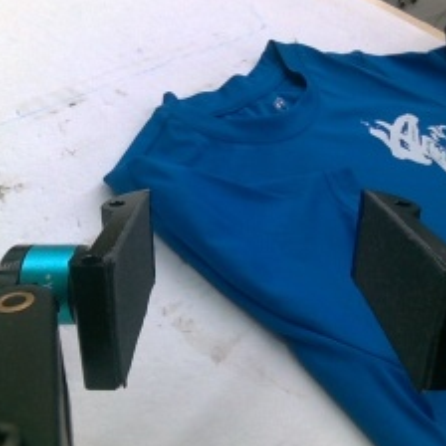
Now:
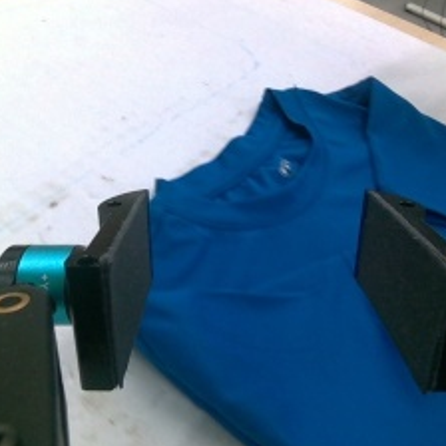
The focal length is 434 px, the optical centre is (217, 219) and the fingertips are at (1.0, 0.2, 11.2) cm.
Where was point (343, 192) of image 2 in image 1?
[330, 129]
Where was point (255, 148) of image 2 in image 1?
[255, 86]
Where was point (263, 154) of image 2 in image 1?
[261, 92]
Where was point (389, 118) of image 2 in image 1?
[379, 81]
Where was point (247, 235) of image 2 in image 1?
[242, 148]
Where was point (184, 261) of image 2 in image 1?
[184, 158]
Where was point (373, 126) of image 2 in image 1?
[363, 85]
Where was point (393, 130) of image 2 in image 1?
[381, 91]
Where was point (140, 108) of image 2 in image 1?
[154, 45]
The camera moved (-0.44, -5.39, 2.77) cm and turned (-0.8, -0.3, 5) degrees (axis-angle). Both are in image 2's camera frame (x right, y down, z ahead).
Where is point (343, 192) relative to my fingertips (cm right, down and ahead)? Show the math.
Same point in image 1: (330, 129)
Lens distortion: small
Without the rotation = (330, 129) rotated by (0.8, 0.3, -5) degrees = (324, 113)
Disparity in y = 113 − 192 = -79 px
Pixels from centre = 113 − 219 = -106 px
Depth = (focal length × move down − pixels from centre × move ahead) ÷ disparity = (434 × (-5.39) − (-106) × 2.77) ÷ (-79) = (-2339.26 − (-293.62)) ÷ (-79) = -2045.64 ÷ (-79) = 25.9 cm
Right of the camera = (x − centre x) × depth ÷ focal length = (343 − 217) × 25.9 ÷ 434 = 7.5 cm
Down from the camera = (y − centre y) × depth ÷ focal length = (192 − 219) × 25.9 ÷ 434 = -1.6 cm
From the fingertips = (right, down, depth) − fingertips = (7.5, -1.6, 25.9) − (1.0, 0.2, 11.2) = (6.5, -1.8, 14.7) cm
Is that point where the fingertips would close? no
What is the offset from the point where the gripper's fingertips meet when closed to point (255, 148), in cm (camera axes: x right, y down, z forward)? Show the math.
Same point in image 1: (255, 86)
Lens distortion: small
Without the rotation = (255, 86) rotated by (0.8, 0.3, -5) degrees = (245, 76)
Disparity in y = 76 − 148 = -72 px
Pixels from centre = 76 − 219 = -143 px
Depth = (focal length × move down − pixels from centre × move ahead) ÷ disparity = (434 × (-5.39) − (-143) × 2.77) ÷ (-72) = (-2339.26 − (-396.11)) ÷ (-72) = -1943.15 ÷ (-72) = 27.0 cm
Right of the camera = (x − centre x) × depth ÷ focal length = (255 − 217) × 27.0 ÷ 434 = 2.4 cm
Down from the camera = (y − centre y) × depth ÷ focal length = (148 − 219) × 27.0 ÷ 434 = -4.4 cm
From the fingertips = (right, down, depth) − fingertips = (2.4, -4.4, 27.0) − (1.0, 0.2, 11.2) = (1.4, -4.6, 15.8) cm
Is that point where the fingertips would close? no
